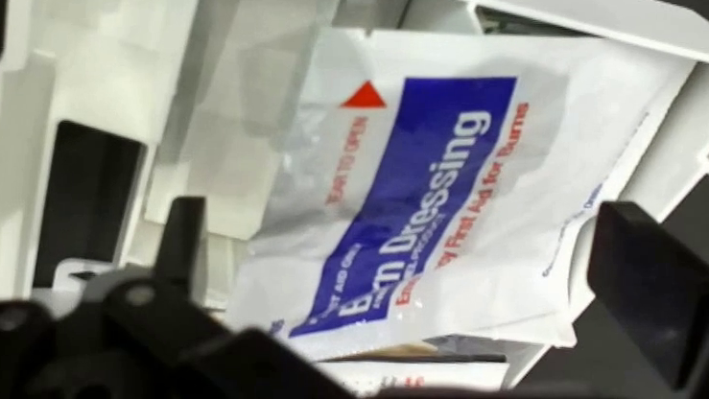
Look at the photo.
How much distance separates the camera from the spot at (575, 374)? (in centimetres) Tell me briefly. 36.1 cm.
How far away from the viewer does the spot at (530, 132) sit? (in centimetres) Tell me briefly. Roughly 19.1 cm from the viewpoint.
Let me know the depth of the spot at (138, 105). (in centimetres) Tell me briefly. Maybe 18.3 cm.
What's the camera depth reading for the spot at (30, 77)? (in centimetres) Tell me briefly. The spot at (30, 77) sits about 16.7 cm away.
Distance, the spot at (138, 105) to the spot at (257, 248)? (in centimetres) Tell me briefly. Somewhere around 5.0 cm.
